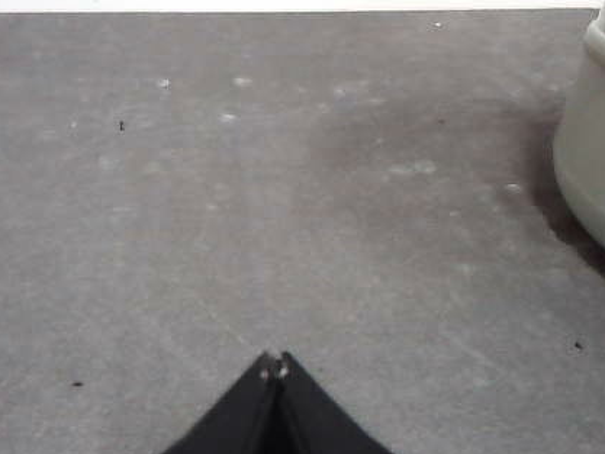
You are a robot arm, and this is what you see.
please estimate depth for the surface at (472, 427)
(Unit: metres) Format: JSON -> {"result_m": 0.26}
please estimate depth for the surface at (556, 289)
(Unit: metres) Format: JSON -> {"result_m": 0.34}
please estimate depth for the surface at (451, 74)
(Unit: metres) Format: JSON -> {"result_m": 0.58}
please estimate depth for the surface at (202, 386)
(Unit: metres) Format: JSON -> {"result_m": 0.27}
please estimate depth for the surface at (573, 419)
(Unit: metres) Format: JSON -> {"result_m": 0.27}
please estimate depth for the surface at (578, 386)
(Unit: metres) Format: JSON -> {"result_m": 0.28}
